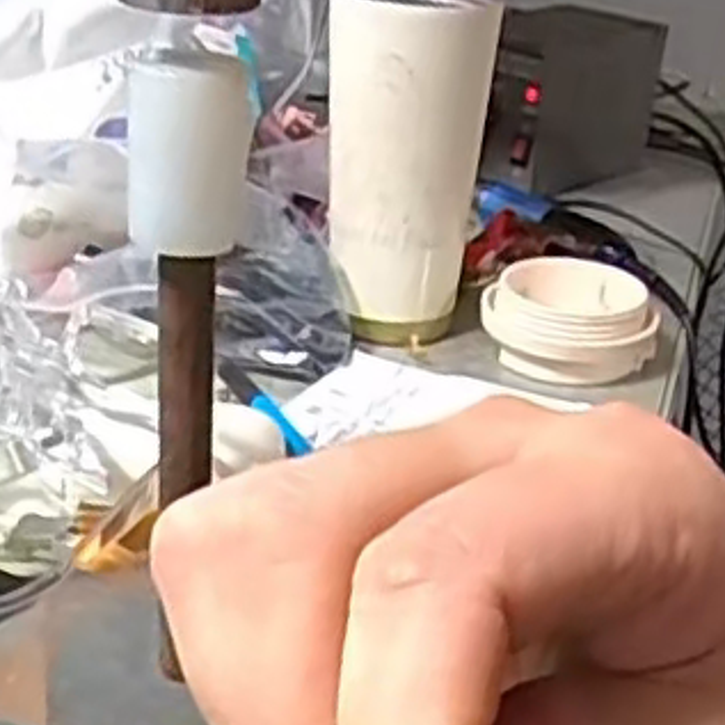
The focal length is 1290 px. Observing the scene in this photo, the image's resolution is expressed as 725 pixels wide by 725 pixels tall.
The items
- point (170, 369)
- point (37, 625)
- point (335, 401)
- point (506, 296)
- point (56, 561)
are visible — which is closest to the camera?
point (170, 369)

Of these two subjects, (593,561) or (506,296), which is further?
(506,296)

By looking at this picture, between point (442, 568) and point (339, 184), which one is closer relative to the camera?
point (442, 568)

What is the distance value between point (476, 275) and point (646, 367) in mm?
126

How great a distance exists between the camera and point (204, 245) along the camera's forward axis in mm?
292

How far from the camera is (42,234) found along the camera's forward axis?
656 millimetres

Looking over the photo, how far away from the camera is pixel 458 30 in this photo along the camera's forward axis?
0.600 metres

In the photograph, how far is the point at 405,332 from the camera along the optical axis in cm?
66.2

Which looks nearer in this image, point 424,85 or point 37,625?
point 37,625

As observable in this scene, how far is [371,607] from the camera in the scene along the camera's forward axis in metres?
0.139

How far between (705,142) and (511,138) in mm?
250

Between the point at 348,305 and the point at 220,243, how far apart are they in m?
0.384

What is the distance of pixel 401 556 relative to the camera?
0.140 m

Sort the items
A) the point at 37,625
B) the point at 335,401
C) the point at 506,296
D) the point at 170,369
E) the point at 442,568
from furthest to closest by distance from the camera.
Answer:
the point at 506,296
the point at 335,401
the point at 37,625
the point at 170,369
the point at 442,568

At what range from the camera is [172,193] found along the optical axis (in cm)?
28.4

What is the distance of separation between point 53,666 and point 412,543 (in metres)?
0.239

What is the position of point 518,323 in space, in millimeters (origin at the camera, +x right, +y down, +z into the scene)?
(76, -18, 638)

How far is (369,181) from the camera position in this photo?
62.9cm

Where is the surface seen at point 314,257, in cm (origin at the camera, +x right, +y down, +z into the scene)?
(-2.4, -5.2, 66.3)

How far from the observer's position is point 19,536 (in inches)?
18.19

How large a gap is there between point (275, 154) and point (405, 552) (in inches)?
23.90

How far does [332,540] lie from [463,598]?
0.056 ft

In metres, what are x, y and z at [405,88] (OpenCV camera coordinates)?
(0.020, -0.123, 0.601)
